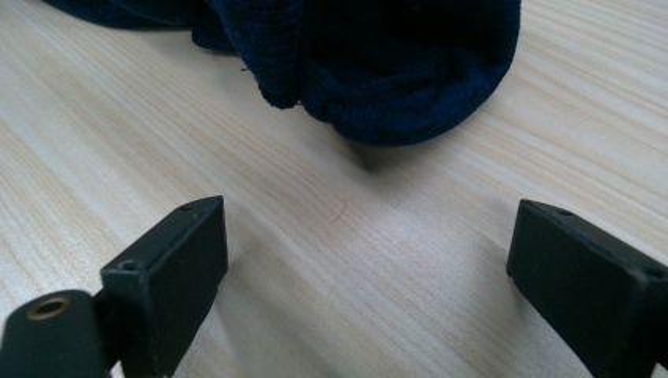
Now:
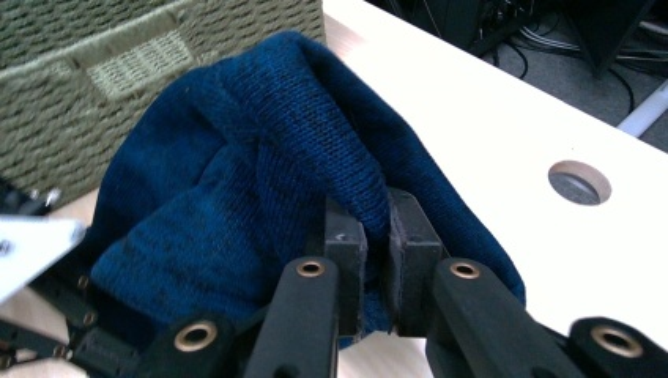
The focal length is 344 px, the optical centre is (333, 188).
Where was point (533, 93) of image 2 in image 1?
out of view
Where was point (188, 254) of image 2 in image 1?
out of view
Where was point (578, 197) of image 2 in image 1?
out of view
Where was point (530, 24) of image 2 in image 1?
out of view
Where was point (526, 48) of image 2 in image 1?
out of view
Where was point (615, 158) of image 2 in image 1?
out of view
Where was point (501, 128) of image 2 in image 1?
out of view
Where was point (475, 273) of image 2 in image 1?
on the gripper
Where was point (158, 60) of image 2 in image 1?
out of view
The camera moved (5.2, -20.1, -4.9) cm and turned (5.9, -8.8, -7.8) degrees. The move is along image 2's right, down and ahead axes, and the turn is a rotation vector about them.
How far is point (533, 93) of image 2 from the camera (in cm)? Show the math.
In image 1: out of view, so can't triangulate
Depth ≈ 36.5 cm
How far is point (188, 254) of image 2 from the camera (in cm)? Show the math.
In image 1: out of view, so can't triangulate
Depth ≈ 12.3 cm
